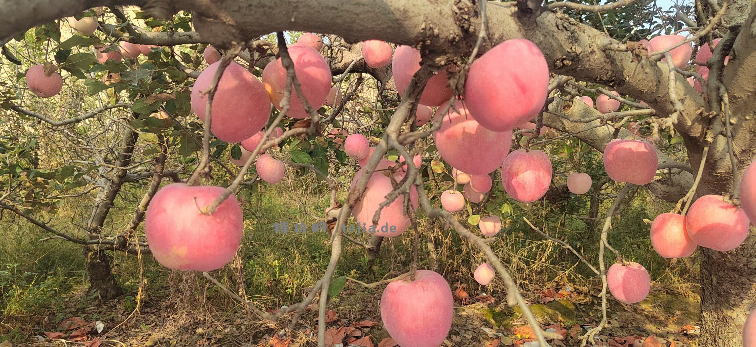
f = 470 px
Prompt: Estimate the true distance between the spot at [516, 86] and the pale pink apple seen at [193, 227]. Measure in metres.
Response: 0.296 metres.

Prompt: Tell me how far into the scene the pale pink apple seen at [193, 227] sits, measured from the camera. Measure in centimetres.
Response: 40.0 centimetres.

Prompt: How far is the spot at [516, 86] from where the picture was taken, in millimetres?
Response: 394 millimetres.

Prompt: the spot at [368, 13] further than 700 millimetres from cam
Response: No.

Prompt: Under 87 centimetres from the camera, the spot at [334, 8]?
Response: Yes.

